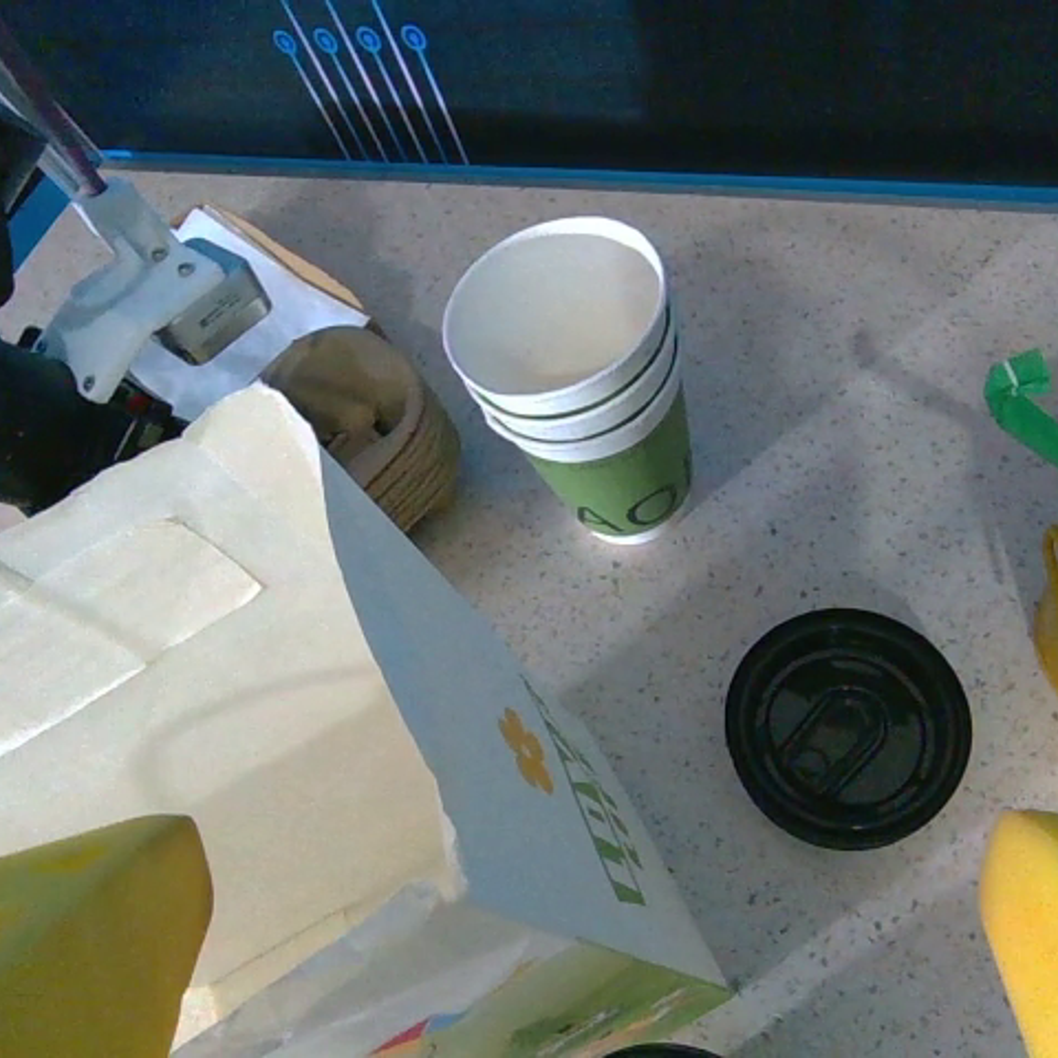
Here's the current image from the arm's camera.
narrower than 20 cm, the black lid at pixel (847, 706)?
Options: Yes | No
Yes
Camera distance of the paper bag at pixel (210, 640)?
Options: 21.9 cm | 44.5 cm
21.9 cm
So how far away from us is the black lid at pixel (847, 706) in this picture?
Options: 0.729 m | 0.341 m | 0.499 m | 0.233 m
0.341 m
